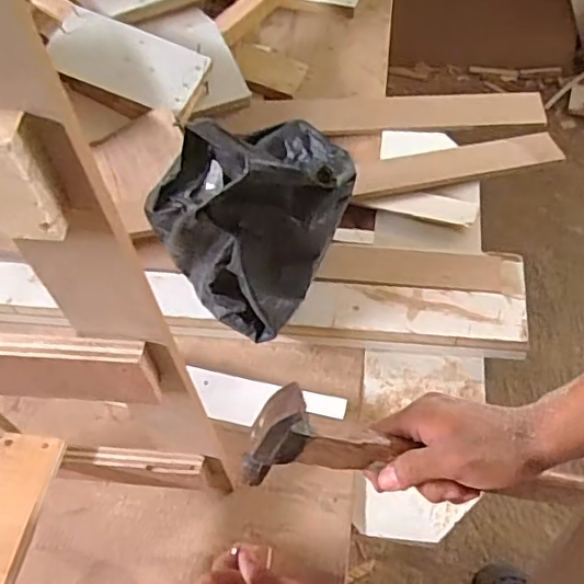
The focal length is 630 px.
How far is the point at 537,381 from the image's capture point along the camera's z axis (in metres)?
1.380

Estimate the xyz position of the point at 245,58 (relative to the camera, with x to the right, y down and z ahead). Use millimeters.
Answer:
(-61, -313, 862)

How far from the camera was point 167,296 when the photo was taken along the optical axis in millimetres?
666

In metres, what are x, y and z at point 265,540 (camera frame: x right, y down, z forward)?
(-0.022, 0.212, 0.525)

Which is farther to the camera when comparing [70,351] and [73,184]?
[70,351]

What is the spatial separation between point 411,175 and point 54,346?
0.501 meters

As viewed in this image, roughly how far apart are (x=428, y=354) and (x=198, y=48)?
0.459 metres

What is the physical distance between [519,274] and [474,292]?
0.062 m

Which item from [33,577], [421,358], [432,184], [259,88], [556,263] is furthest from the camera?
[556,263]

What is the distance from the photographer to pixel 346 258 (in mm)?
664

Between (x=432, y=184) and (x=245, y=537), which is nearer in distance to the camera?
(x=245, y=537)

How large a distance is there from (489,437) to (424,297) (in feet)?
0.734

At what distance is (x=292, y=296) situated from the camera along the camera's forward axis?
591 millimetres

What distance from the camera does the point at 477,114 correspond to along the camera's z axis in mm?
816

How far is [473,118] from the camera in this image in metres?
0.814

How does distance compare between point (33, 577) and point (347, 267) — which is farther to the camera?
point (347, 267)

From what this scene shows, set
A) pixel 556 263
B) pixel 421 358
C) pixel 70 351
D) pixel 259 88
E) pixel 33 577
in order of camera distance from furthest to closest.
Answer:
pixel 556 263 > pixel 259 88 > pixel 421 358 > pixel 33 577 > pixel 70 351

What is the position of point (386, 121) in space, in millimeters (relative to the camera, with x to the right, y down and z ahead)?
(121, -217, 807)

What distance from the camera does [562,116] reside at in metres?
1.920

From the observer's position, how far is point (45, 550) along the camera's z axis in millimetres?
538

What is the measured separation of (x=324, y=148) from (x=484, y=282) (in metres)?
0.211

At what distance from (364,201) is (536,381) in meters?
0.863

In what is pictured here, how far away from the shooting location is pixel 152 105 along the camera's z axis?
0.726 m
